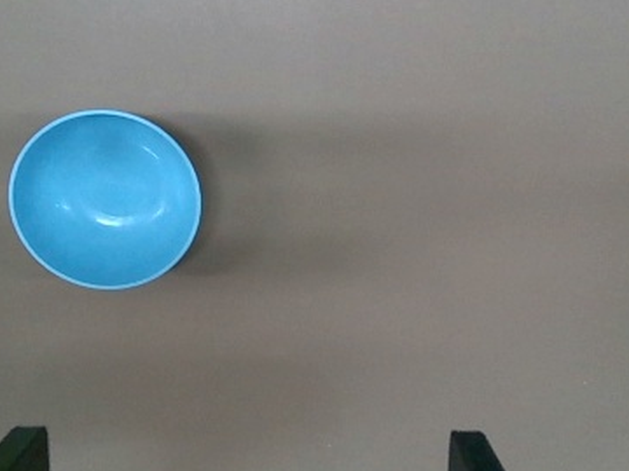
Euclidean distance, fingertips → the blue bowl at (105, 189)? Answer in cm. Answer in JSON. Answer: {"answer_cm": 39.3}
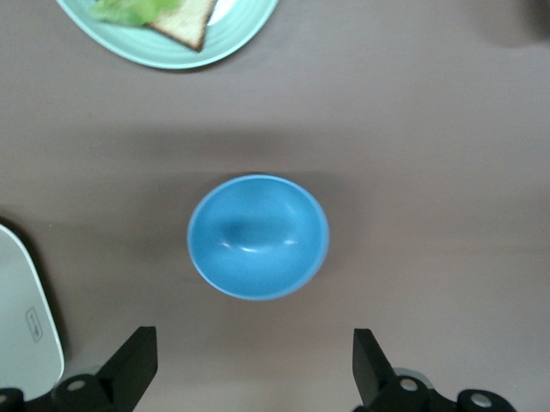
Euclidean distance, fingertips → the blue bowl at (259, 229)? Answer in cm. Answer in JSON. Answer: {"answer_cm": 20.8}
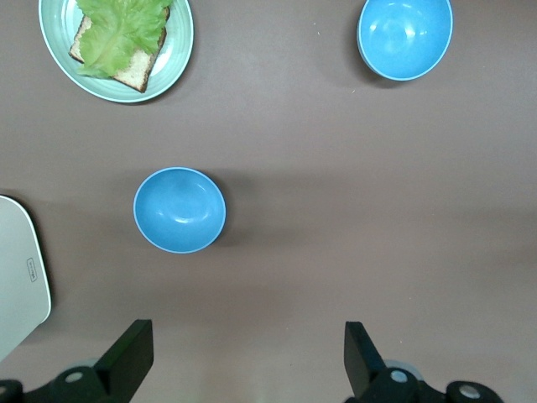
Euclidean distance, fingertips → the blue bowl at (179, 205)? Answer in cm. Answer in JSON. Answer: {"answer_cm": 39.2}
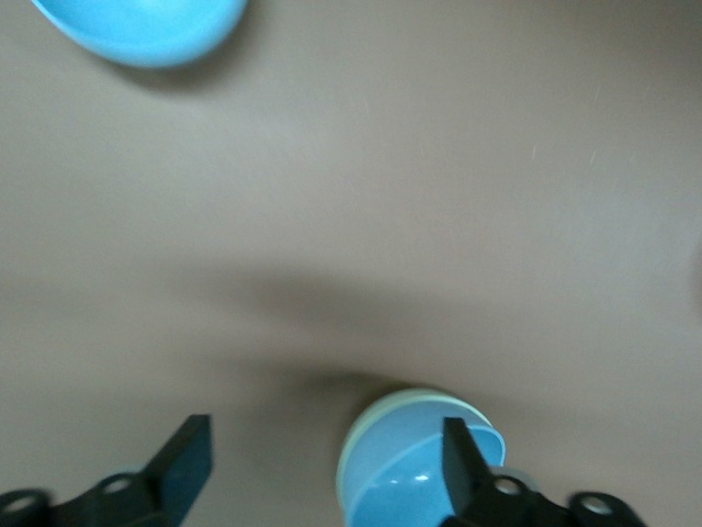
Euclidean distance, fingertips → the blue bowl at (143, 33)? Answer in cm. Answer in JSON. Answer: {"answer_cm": 29.1}
